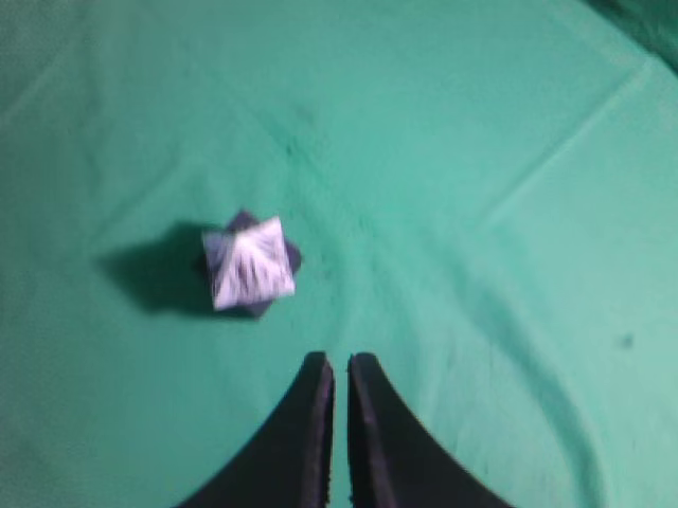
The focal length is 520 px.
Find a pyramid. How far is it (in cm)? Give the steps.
Pixel: (248, 261)
Opposite edges: (208, 272), (287, 255)
Size in the image = √((287 - 208)² + (272 - 255)²) = 81 px
Actual size ≈ 5.8 cm
Depth = focal length × actual size / size in the image = 520 × 5.8 / 81 = 37.2 cm
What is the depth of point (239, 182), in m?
0.483
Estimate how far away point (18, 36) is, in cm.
52.4
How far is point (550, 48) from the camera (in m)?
0.545
